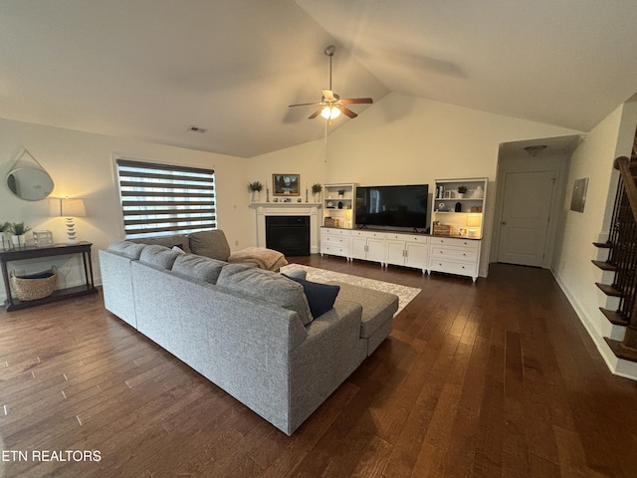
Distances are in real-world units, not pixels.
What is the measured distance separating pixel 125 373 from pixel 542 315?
451 cm

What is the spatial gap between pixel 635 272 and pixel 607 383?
0.94m

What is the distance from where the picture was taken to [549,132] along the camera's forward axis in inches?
157

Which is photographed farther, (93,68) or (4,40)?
(93,68)

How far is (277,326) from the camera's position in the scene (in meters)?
1.39

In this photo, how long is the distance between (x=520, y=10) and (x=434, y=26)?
0.72 metres

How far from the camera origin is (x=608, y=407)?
5.73 feet

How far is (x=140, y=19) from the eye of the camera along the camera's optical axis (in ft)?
7.80

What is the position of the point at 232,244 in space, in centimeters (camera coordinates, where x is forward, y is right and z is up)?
(636, -215, -14)

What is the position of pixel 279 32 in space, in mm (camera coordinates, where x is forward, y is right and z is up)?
(2957, -456, 2397)

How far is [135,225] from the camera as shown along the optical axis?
4.73 meters

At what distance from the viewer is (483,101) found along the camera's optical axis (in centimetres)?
390

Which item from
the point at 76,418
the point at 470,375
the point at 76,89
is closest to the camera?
the point at 76,418

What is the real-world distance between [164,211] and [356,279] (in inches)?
159

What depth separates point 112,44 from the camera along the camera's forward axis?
254 cm

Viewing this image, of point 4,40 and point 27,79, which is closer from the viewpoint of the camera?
point 4,40

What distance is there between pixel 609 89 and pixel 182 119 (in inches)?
207

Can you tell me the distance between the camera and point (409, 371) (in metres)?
2.11

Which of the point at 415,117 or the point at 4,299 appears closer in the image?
the point at 4,299

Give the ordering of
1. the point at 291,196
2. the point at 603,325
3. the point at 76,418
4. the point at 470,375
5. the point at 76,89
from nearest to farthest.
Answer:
the point at 76,418, the point at 470,375, the point at 603,325, the point at 76,89, the point at 291,196

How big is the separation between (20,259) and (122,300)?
1892 millimetres

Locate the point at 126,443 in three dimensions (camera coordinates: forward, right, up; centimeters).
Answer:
(146, -110, -118)

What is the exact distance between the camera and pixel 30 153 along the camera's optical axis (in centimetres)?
352
